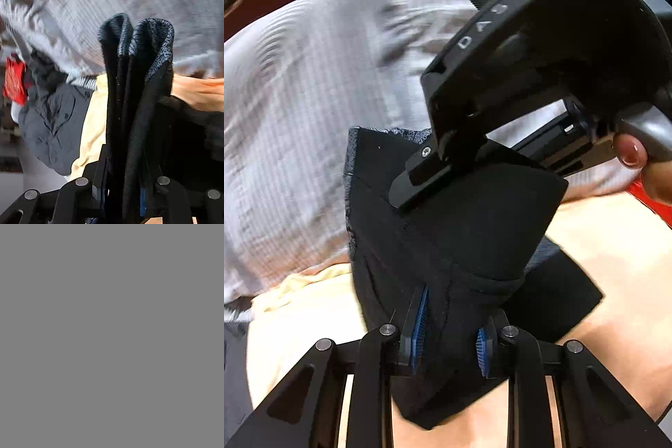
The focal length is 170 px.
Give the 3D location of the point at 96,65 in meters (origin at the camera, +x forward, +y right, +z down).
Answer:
(0.453, -0.044, -0.131)

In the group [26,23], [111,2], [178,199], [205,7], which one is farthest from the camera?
[26,23]

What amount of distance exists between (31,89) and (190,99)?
105.3cm

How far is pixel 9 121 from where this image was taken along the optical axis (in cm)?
313.3

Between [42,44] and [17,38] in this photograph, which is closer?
[42,44]

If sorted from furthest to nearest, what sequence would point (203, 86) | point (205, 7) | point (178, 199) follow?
point (203, 86) → point (205, 7) → point (178, 199)

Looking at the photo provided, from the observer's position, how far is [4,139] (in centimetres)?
355.2

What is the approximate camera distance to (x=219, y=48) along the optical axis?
185 millimetres

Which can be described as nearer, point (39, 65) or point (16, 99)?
point (39, 65)

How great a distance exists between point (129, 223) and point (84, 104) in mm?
513

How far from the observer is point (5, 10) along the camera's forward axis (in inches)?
15.72

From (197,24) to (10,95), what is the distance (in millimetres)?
1408

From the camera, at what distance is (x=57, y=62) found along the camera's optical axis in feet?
2.021

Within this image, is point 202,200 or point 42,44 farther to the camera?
point 42,44

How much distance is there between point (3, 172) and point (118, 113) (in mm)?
4036

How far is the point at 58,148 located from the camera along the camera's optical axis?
2.107 ft

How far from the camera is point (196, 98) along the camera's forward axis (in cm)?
28.7

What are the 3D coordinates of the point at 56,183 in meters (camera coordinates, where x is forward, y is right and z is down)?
(2.200, -0.818, 1.051)

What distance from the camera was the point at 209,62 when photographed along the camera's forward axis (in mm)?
225

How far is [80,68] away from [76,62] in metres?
0.034

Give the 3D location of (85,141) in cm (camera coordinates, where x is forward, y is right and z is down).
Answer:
(49.9, -8.1, 9.0)

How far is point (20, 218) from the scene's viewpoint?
0.186ft

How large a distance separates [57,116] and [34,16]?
1.480 feet
